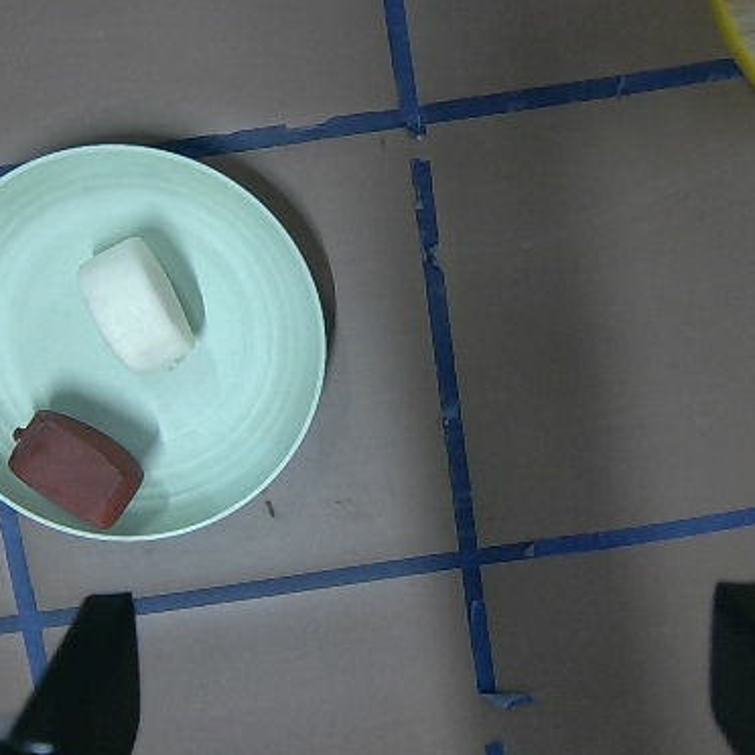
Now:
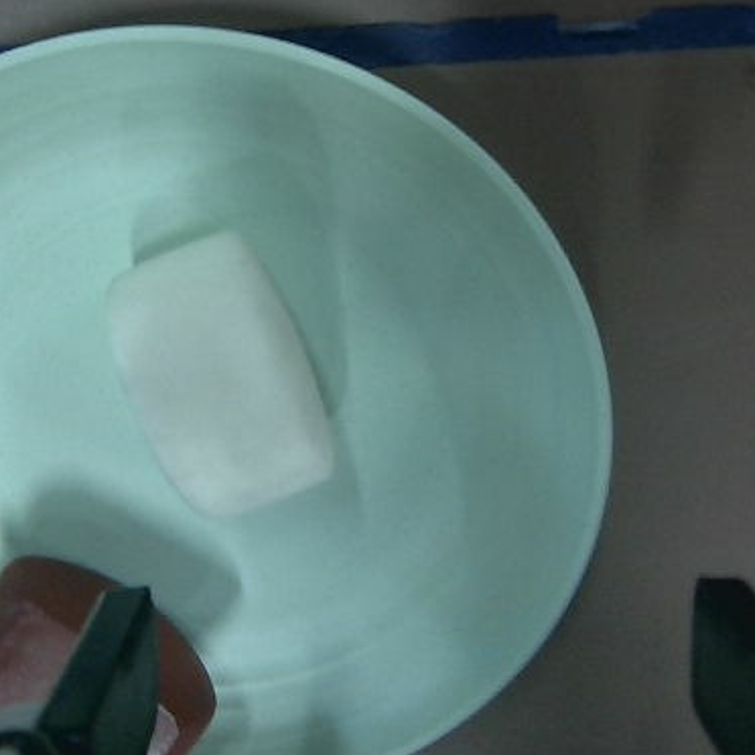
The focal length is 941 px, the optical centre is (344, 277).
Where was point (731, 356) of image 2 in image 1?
[401, 285]
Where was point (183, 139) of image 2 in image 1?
[113, 197]
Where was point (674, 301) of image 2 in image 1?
[366, 259]
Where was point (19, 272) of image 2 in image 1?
[39, 269]
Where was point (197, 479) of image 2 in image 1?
[134, 371]
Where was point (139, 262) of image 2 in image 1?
[94, 257]
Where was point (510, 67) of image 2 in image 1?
[266, 151]
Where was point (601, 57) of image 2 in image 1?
[309, 142]
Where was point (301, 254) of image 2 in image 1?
[175, 249]
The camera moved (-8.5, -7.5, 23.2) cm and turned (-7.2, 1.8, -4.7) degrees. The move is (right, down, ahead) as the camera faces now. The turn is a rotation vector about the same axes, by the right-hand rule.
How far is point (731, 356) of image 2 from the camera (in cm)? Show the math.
Same point in image 1: (401, 285)
Lens distortion: small
Corrected for the turn = (401, 285) rotated by (7.2, -1.8, 4.7) degrees = (376, 170)
Disparity in x = 376 - 731 = -355 px
Pixels from centre = 376 - 344 = 32 px
Depth = (focal length * move right - pixels from centre * move ahead) / disparity = (941 * (-8.5) - 32 * 23.2) / (-355) = (-7998.5 - 742.4) / (-355) = -8740.9 / (-355) = 24.6 cm
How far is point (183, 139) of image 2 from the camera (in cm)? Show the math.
Same point in image 1: (113, 197)
Lens distortion: small
Corrected for the turn = (113, 197) rotated by (7.2, -1.8, 4.7) degrees = (89, 54)
Disparity in x = 89 - 183 = -94 px
Pixels from centre = 89 - 344 = -255 px
Depth = (focal length * move right - pixels from centre * move ahead) / disparity = (941 * (-8.5) - (-255) * 23.2) / (-94) = (-7998.5 - (-5916)) / (-94) = -2082.5 / (-94) = 22.2 cm
